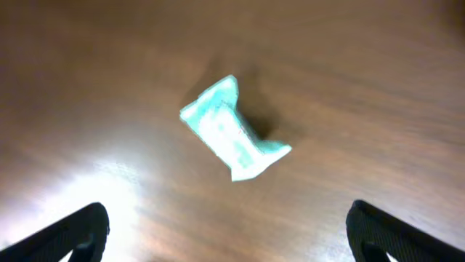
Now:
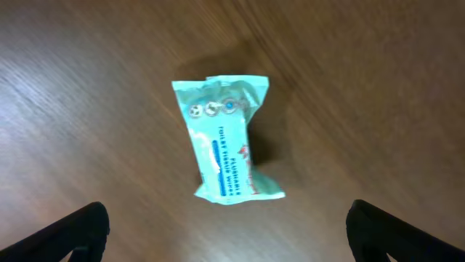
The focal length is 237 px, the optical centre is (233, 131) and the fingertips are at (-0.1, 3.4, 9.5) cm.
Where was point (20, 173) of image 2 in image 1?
[125, 219]
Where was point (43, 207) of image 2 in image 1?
[147, 235]
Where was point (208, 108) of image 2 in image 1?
[206, 117]
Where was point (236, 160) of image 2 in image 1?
[240, 141]
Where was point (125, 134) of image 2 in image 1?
[170, 164]
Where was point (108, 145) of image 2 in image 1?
[164, 176]
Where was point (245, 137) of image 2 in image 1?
[237, 122]
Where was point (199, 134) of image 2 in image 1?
[210, 138]
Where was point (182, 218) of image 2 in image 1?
[235, 203]
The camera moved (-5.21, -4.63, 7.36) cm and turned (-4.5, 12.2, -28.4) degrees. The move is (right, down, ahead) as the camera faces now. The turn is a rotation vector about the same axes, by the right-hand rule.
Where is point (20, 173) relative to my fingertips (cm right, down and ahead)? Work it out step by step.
Same point in image 1: (125, 219)
Lens distortion: small
With the camera's turn undone = (125, 219) rotated by (4.5, -12.2, 28.4) degrees = (31, 128)
Shift in y = 128 - 173 = -45 px
Pixels from centre = 128 - 131 = -3 px
Depth = (focal length * move down - pixels from centre * move ahead) / shift = (237 * (-4.63) - (-3) * 7.36) / (-45) = (-1097.31 - (-22.08)) / (-45) = -1075.23 / (-45) = 23.9 cm
Right of the camera ~ -21.7 cm
Down from the camera ~ 4.3 cm
Offset = (right, down, depth) - fingertips = (-21.7, 4.3, 23.9) - (-0.1, 3.4, 9.5) = (-21.6, 0.9, 14.4) cm
Between the fingers? no
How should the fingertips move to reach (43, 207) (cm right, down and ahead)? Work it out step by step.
Same point in image 1: (147, 235)
Lens distortion: small
With the camera's turn undone = (147, 235) rotated by (4.5, -12.2, 28.4) degrees = (48, 155)
Shift in y = 155 - 207 = -52 px
Pixels from centre = 155 - 131 = 24 px
Depth = (focal length * move down - pixels from centre * move ahead) / shift = (237 * (-4.63) - 24 * 7.36) / (-52) = (-1097.31 - 176.64) / (-52) = -1273.95 / (-52) = 24.5 cm
Right of the camera ~ -19.9 cm
Down from the camera ~ 7.9 cm
Offset = (right, down, depth) - fingertips = (-19.9, 7.9, 24.5) - (-0.1, 3.4, 9.5) = (-19.8, 4.5, 15.0) cm
Between the fingers? no
